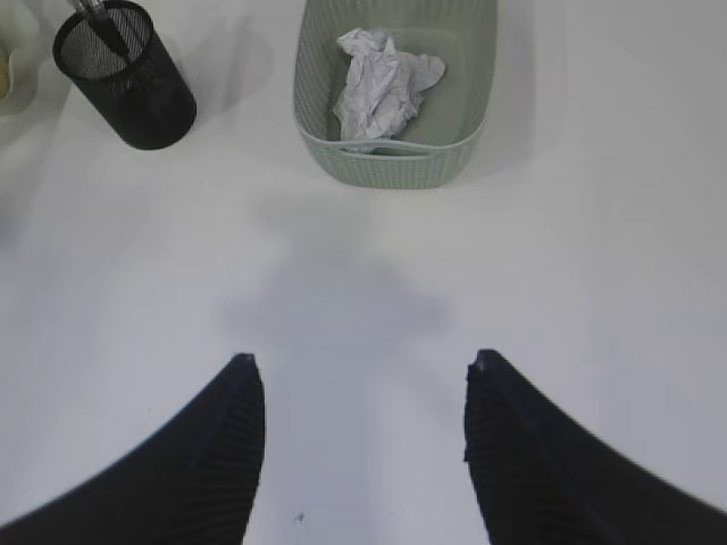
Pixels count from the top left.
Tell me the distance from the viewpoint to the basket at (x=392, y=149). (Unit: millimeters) 441 mm
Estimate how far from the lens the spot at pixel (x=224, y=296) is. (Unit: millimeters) 477 mm
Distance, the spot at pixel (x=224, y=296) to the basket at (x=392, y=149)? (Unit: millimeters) 189 mm
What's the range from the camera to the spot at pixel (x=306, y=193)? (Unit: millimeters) 505 mm
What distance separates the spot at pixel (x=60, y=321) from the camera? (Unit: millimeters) 482 mm
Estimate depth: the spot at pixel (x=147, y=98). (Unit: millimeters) 471 mm
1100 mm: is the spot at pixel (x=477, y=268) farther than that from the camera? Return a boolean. false
